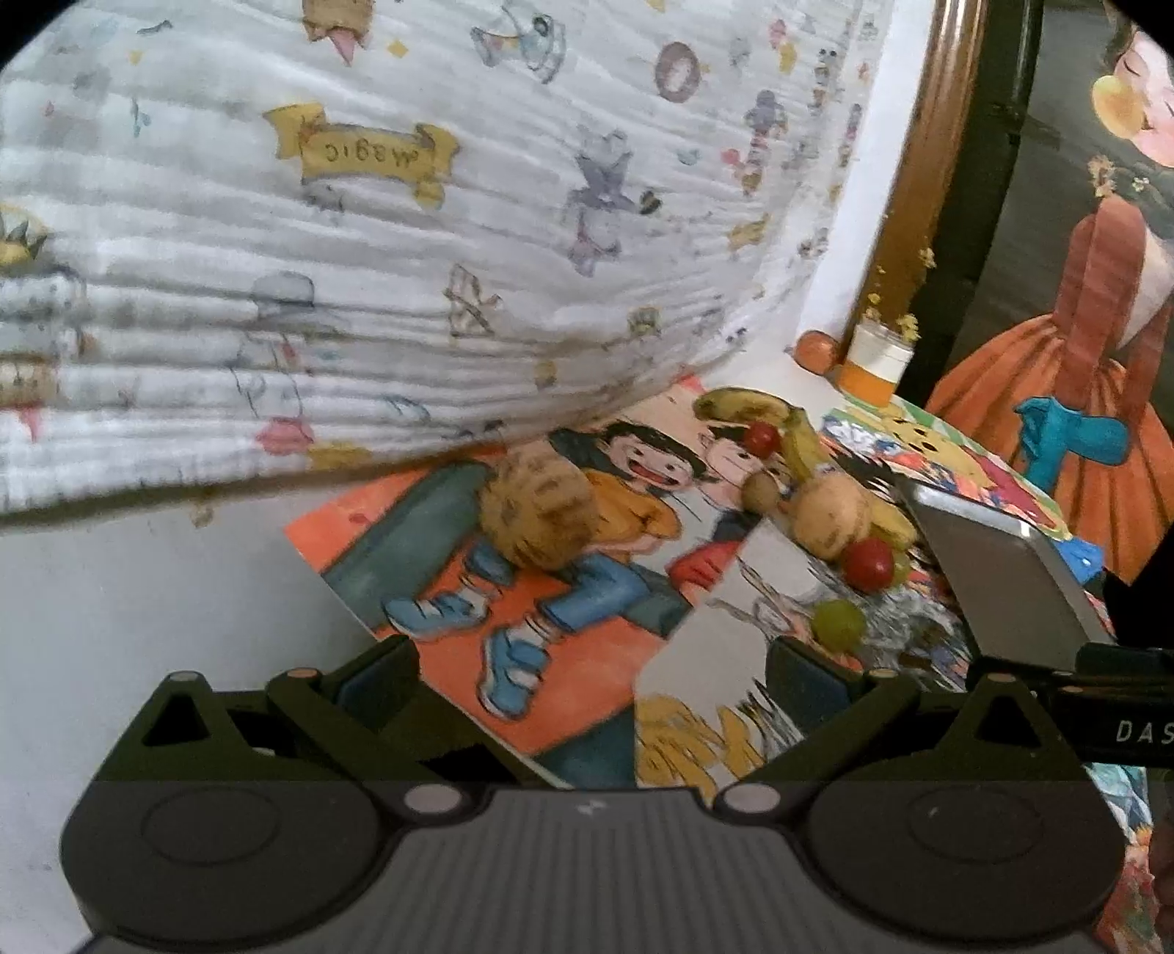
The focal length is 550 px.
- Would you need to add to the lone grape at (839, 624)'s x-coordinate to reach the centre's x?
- No.
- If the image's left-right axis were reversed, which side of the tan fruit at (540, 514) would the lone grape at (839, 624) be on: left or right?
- Left.
